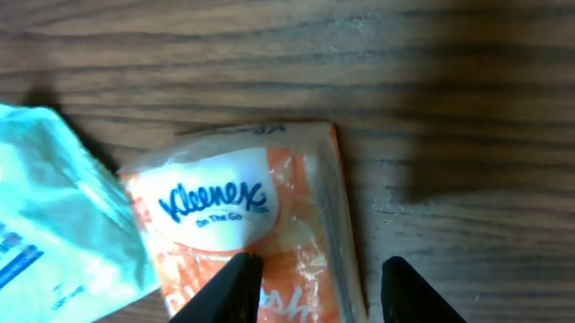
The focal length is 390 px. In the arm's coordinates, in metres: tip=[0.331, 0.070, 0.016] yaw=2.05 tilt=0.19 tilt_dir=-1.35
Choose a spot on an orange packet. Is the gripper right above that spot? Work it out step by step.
Orange packet: at (235, 193)
Spot straight below the gripper: (324, 270)
Offset right in the picture ≈ -0.021 m
Offset up in the picture ≈ 0.020 m
Picture right, in the arm's axes = (cos(yaw), sin(yaw)) = (cos(2.05), sin(2.05)) = (-0.461, 0.887)
Picture up, in the arm's axes = (-sin(yaw), cos(yaw)) = (-0.887, -0.461)
Move = offset right · picture right + offset up · picture up = -0.021 · (-0.461, 0.887) + 0.020 · (-0.887, -0.461) = (-0.008, -0.028) m
New position = tip + move = (0.331, 0.070) + (-0.008, -0.028) = (0.323, 0.042) m
Length of the move = √((-0.008)² + (-0.028)²) = 0.029 m
Lined up (within 0.02 m)? 0.029 ≥ 0.02, so no
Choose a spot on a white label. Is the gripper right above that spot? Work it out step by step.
White label: at (209, 195)
Spot straight below the gripper: (324, 270)
Offset right in the picture ≈ -0.028 m
Offset up in the picture ≈ 0.019 m
Picture right, in the arm's axes = (cos(yaw), sin(yaw)) = (cos(2.05), sin(2.05)) = (-0.461, 0.887)
Picture up, in the arm's axes = (-sin(yaw), cos(yaw)) = (-0.887, -0.461)
Move = offset right · picture right + offset up · picture up = -0.028 · (-0.461, 0.887) + 0.019 · (-0.887, -0.461) = (-0.004, -0.034) m
New position = tip + move = (0.331, 0.070) + (-0.004, -0.034) = (0.327, 0.036) m
Length of the move = √((-0.004)² + (-0.034)²) = 0.034 m
Lined up (within 0.02 m)? 0.034 ≥ 0.02, so no
